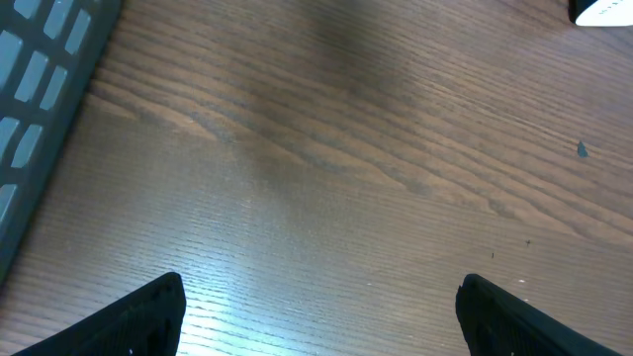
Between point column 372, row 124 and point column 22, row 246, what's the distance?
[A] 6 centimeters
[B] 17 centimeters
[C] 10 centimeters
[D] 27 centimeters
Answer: D
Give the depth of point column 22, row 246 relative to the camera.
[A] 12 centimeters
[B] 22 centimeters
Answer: B
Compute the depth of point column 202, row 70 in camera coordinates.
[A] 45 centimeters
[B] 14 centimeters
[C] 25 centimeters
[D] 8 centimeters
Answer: C
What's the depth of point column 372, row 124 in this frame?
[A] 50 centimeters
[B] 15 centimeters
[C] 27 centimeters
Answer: C
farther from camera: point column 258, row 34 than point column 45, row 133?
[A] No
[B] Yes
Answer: B
